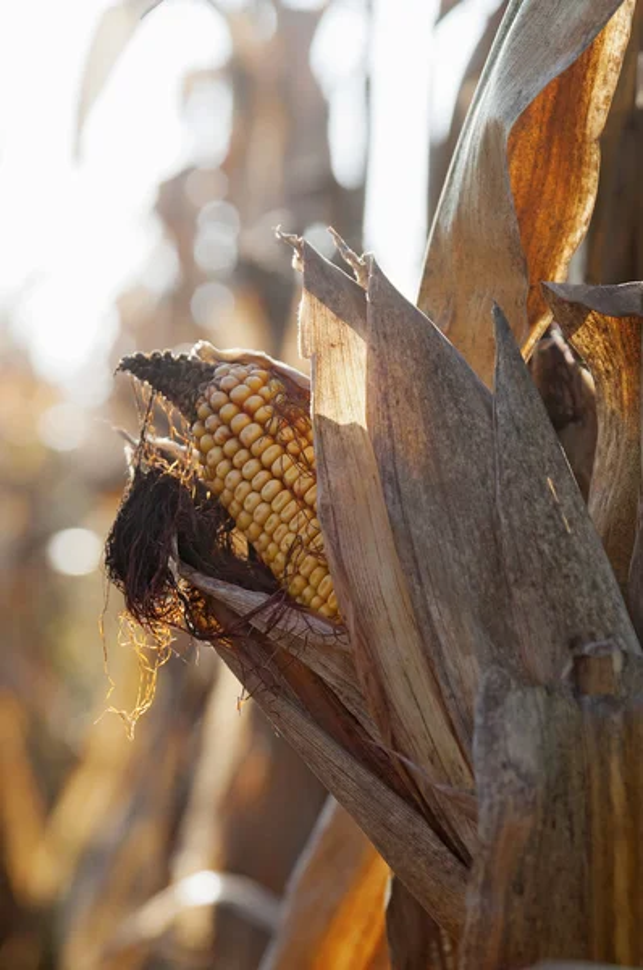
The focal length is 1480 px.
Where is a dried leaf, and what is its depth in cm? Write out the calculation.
Location: (374, 548)
Endpoints: (306, 243), (461, 849)
Apparent size = sqrt((461 - 306)**2 + (849 - 243)**2) = 626 px
Real size ~ 19.3 cm
Depth = focal length * real size / apparent size = 1480 * 19.3 / 626 = 45.6 cm
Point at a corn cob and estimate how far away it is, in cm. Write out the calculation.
Location: (254, 459)
Endpoints: (196, 359), (335, 615)
Apparent size = sqrt((335 - 196)**2 + (615 - 359)**2) = 291 px
Real size ~ 9.7 cm
Depth = focal length * real size / apparent size = 1480 * 9.7 / 291 = 49.3 cm
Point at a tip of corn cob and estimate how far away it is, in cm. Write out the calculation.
Location: (172, 377)
Endpoints: (123, 358), (201, 390)
Apparent size = sqrt((201 - 123)**2 + (390 - 358)**2) = 84 px
Real size ~ 2.8 cm
Depth = focal length * real size / apparent size = 1480 * 2.8 / 84 = 49.3 cm
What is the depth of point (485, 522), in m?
0.442
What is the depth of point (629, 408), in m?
0.482
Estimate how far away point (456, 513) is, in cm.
44.4
